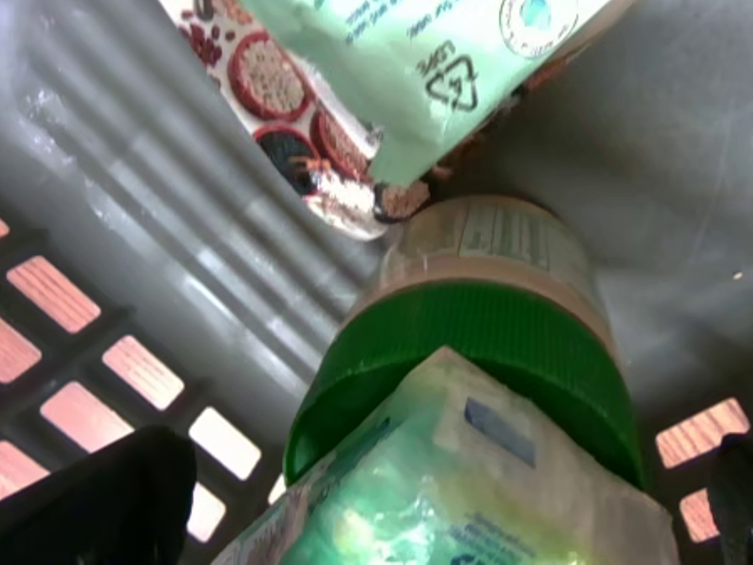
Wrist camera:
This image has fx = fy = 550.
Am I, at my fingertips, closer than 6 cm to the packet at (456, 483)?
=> Yep
